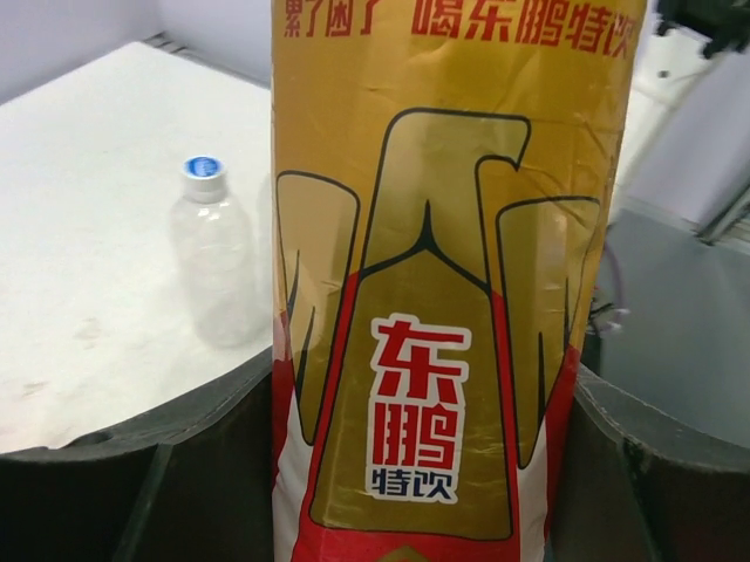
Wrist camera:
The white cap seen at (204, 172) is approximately 29 millimetres in width.
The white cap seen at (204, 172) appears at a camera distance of 377 millimetres.
